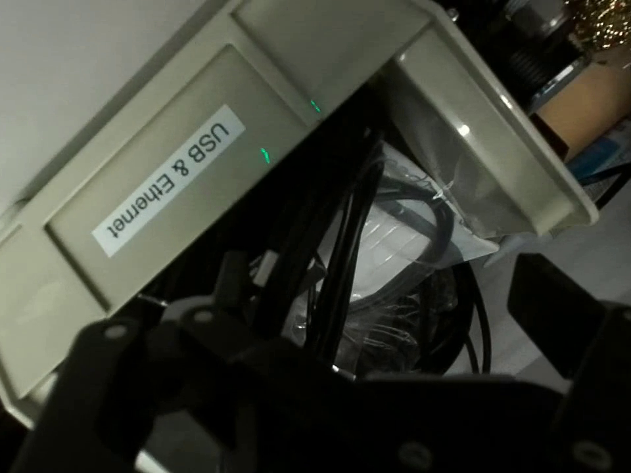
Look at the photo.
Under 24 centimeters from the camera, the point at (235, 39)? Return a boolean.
true
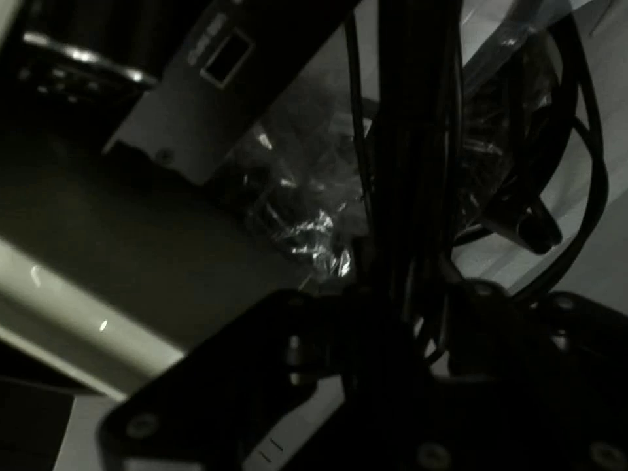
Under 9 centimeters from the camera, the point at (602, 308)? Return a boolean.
false
